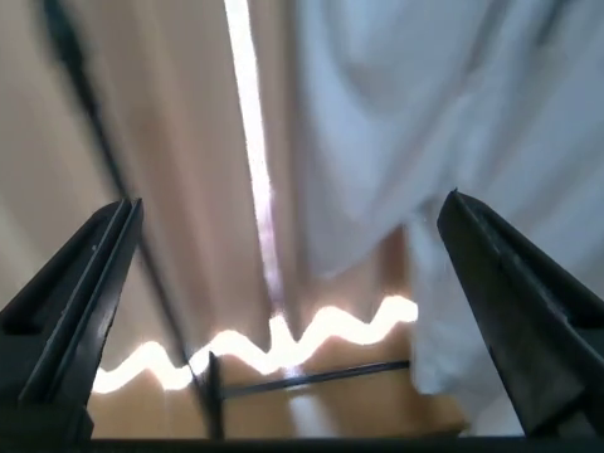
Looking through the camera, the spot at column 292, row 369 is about 937 millimetres away.
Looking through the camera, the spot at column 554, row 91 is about 306 millimetres away.
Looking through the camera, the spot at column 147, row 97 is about 565 millimetres away.
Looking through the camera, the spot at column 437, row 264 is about 551 millimetres away.
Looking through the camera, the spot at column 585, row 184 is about 333 millimetres away.
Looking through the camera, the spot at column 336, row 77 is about 487 millimetres away.
